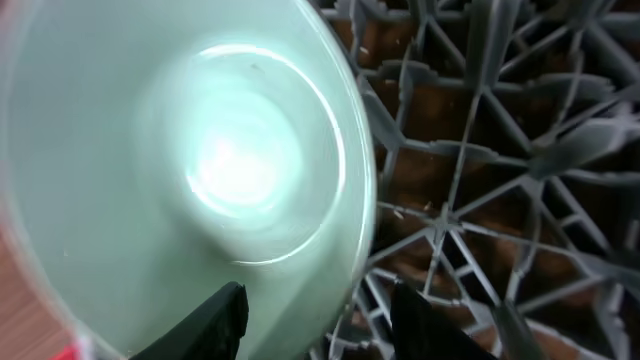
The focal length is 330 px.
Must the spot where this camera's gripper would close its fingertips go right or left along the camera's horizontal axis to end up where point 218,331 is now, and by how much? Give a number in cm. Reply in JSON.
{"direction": "left", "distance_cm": 2.1}

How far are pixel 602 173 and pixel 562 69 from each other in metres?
0.06

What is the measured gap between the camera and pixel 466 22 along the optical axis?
17.5cm

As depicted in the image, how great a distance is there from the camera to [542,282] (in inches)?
6.04

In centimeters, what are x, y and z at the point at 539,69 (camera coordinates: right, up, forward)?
(11.4, 5.6, 16.5)

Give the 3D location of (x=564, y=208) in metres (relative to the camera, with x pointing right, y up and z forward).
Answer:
(0.116, -0.014, 0.151)

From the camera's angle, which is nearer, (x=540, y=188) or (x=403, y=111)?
(x=540, y=188)

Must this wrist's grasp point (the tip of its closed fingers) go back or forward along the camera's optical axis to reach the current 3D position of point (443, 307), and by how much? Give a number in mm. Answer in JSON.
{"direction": "forward", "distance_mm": 76}

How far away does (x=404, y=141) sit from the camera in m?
0.18

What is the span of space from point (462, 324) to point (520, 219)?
61 mm

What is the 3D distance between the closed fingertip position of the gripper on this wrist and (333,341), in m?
0.10

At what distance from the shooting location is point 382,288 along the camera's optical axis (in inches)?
7.14

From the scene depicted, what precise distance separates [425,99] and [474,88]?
0.03 metres

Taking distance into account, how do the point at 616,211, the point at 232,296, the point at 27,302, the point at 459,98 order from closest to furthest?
the point at 232,296
the point at 616,211
the point at 459,98
the point at 27,302

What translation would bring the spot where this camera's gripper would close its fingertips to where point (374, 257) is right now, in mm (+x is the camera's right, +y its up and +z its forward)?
(33, -9, 88)

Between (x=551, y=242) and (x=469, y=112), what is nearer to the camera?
(x=551, y=242)

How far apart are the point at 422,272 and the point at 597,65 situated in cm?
13.2

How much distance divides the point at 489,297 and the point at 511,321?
0.52 inches

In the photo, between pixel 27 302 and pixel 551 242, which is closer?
pixel 551 242

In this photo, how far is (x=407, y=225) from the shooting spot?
18.1 centimetres

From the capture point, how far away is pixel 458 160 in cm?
16.6

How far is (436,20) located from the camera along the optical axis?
0.18 metres

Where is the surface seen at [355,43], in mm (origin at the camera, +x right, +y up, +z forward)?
(24, 84, 201)

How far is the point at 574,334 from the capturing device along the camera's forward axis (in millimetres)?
145

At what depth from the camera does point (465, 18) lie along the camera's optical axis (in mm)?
175

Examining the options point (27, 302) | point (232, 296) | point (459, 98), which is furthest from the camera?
point (27, 302)
